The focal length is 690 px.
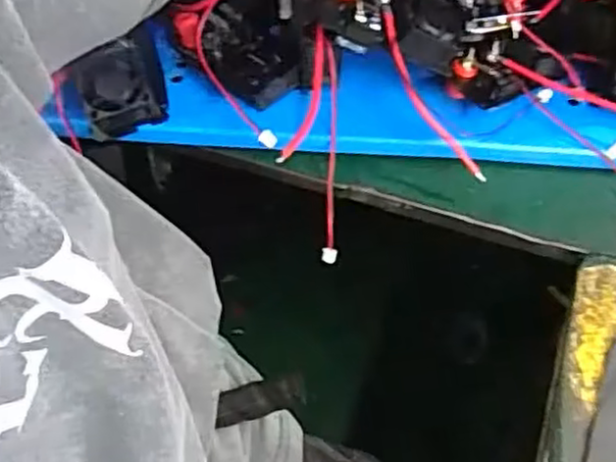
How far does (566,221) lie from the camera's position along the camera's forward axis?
1.371 ft

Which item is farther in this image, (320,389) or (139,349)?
(320,389)

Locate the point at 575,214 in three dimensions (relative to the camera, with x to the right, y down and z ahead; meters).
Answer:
(0.171, -0.010, 0.420)

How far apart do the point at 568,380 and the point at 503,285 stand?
43.3cm

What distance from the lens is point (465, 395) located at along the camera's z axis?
2.776 feet

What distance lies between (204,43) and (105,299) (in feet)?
0.893

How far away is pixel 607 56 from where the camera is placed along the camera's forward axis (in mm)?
457

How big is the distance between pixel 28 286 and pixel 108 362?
0.162ft

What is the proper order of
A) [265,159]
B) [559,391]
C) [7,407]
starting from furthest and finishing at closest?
[265,159]
[559,391]
[7,407]

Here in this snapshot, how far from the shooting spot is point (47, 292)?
0.210 metres

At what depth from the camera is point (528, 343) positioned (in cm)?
79.8

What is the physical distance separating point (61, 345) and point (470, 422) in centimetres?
70.0

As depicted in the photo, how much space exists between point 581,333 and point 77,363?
0.267 metres

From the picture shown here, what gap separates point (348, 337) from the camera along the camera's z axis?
2.892ft

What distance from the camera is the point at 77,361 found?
24.6 cm

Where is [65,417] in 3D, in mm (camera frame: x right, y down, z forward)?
(-90, 70, 277)

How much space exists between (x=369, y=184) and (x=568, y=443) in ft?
0.655

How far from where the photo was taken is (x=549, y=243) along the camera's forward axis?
0.419 m

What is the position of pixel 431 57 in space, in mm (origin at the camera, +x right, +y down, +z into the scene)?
(78, -110, 424)

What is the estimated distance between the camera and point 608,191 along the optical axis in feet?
1.408

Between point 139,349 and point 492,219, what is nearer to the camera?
point 139,349

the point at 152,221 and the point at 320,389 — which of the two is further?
the point at 320,389

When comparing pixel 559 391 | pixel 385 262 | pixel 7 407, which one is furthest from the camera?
pixel 385 262
